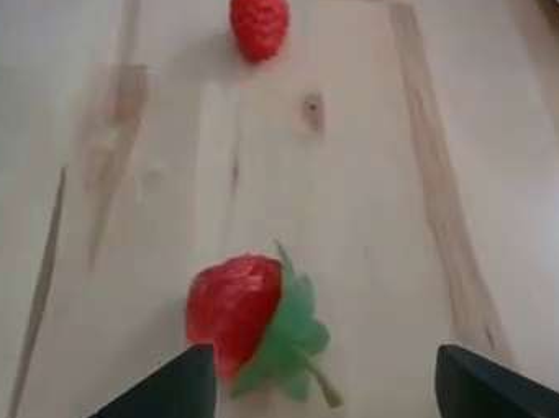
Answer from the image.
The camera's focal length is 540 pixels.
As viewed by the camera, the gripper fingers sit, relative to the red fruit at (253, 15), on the right.
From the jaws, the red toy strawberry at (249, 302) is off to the left as seen in the photo.
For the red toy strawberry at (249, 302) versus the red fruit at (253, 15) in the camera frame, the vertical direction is down.
